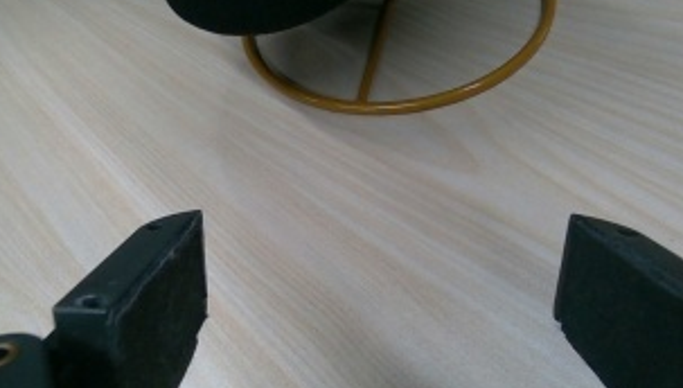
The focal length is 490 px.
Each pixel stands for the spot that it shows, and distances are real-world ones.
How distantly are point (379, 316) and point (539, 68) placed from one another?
0.133 metres

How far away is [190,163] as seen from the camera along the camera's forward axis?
0.213m

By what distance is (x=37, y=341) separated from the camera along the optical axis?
6.4 centimetres

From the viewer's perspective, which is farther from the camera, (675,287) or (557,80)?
(557,80)

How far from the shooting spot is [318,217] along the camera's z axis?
188 millimetres

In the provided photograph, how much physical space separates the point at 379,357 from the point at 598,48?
167 millimetres

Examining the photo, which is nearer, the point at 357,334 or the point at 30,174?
the point at 357,334

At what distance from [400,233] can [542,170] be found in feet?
0.195

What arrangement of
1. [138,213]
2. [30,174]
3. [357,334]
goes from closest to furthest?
1. [357,334]
2. [138,213]
3. [30,174]

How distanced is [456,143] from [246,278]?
3.87 inches

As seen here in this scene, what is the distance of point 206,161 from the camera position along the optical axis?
0.700ft

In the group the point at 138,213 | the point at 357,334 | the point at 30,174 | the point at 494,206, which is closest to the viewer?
the point at 357,334

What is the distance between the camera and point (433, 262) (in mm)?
170

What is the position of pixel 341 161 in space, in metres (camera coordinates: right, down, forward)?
(0.000, -0.013, 0.202)

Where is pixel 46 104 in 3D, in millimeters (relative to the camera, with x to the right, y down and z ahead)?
(-154, -47, 253)

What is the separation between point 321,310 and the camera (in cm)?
16.6

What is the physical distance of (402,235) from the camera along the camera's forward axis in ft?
0.585

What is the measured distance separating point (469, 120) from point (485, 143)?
1.4 cm

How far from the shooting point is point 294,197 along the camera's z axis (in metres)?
0.195

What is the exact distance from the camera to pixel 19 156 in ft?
0.762

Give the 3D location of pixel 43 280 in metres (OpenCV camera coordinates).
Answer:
(-0.116, 0.034, 0.188)

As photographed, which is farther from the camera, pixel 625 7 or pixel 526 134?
pixel 625 7
